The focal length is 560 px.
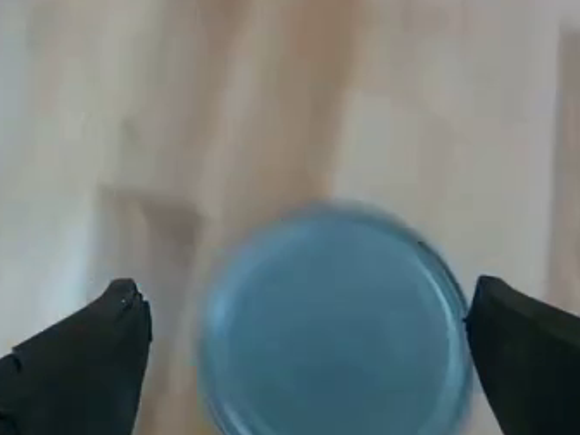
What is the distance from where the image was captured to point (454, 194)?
217 millimetres

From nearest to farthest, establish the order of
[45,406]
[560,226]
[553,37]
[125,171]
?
[45,406] → [125,171] → [560,226] → [553,37]

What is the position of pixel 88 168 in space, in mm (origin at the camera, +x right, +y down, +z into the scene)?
(-73, -18, 198)

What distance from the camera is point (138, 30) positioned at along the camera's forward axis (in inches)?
8.43

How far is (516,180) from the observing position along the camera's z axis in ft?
0.730

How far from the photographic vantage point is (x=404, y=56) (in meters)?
0.229

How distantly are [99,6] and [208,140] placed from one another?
2.78 inches

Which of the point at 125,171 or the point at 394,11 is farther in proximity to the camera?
the point at 394,11

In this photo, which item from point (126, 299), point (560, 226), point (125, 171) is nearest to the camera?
point (126, 299)

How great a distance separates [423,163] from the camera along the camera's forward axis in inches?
8.59

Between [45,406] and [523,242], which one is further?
[523,242]

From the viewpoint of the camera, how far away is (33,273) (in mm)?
186

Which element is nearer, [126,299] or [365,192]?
[126,299]

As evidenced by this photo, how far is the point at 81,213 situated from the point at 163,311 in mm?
45

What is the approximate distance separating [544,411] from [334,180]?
0.443 ft

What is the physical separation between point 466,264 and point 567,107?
3.24 inches

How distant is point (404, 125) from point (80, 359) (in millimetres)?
174

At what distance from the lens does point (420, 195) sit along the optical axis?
21.5 cm

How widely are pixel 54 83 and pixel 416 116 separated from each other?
0.458ft

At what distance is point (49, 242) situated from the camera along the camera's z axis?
0.190 m

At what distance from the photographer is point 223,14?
0.221 m

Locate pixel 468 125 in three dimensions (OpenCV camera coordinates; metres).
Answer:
(0.070, -0.037, 0.225)

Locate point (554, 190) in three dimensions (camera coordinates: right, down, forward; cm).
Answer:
(10.3, -1.0, 22.4)
